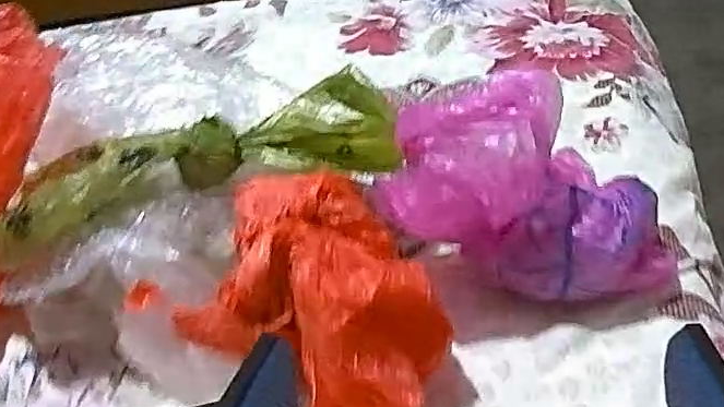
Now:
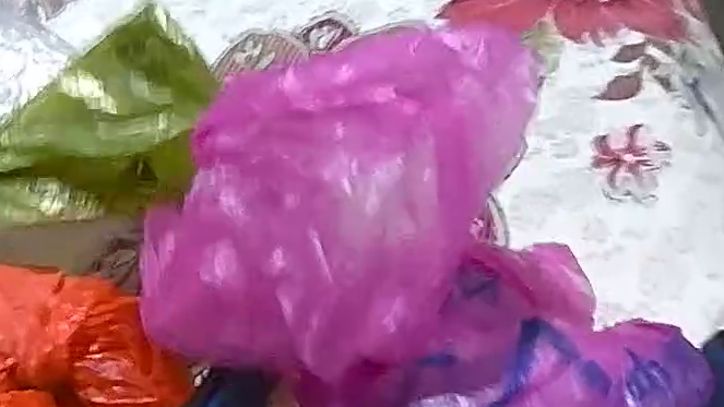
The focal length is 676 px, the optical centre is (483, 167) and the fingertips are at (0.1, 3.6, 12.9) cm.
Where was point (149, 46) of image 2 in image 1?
[349, 88]
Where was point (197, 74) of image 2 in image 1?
[378, 102]
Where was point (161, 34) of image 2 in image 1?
[356, 81]
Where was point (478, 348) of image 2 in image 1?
[553, 203]
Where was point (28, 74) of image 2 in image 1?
[263, 98]
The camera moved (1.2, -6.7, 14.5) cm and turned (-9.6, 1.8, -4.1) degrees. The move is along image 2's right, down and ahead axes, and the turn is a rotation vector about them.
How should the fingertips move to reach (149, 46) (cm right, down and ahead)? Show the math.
In image 1: (349, 88)
Lens distortion: too large to triangulate
Estimated depth ≈ 13.7 cm
Right of the camera ≈ -7.5 cm
Down from the camera ≈ -2.7 cm
Offset = (right, down, depth) - fingertips = (-7.5, -2.7, 13.7) - (0.1, 3.6, 12.9) = (-7.6, -6.3, 0.8) cm
Would the fingertips close on that exact spot? no
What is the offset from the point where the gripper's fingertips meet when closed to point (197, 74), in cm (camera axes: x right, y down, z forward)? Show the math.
In image 1: (378, 102)
Lens distortion: too large to triangulate
Estimated depth ≈ 13.7 cm
Right of the camera ≈ -6.3 cm
Down from the camera ≈ -2.0 cm
Offset = (right, down, depth) - fingertips = (-6.3, -2.0, 13.7) - (0.1, 3.6, 12.9) = (-6.4, -5.6, 0.8) cm
Would the fingertips close on that exact spot? no
